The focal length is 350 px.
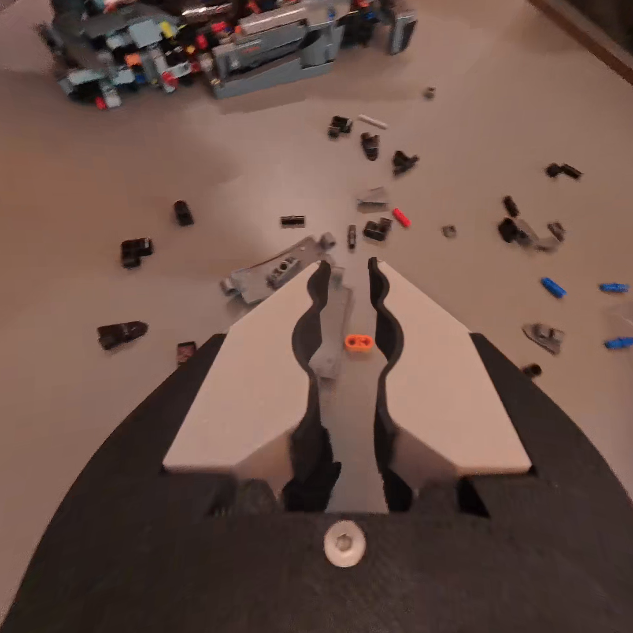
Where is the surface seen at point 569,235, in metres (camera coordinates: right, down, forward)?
(0.179, -0.058, 0.231)

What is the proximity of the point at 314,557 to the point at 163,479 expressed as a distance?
3.0 centimetres

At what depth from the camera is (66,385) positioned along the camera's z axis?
196 millimetres

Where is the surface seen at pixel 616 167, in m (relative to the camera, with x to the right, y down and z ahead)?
(0.240, -0.120, 0.255)

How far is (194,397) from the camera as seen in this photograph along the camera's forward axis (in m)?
0.079

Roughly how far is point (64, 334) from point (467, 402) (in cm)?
21.2

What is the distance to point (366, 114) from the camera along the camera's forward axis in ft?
0.896

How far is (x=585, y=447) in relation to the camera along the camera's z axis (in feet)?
0.209

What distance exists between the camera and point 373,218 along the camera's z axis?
23.5 cm

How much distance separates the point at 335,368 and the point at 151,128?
0.724 feet

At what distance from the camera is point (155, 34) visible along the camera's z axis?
0.798 feet

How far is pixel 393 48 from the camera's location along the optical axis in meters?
0.294

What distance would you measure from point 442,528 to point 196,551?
34 mm

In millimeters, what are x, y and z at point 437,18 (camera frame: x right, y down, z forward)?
(122, -296, 325)

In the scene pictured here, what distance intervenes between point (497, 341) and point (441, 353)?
0.461 ft

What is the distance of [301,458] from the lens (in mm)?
75

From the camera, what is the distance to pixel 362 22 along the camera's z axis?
0.287 metres

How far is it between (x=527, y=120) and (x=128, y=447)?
1.147 feet
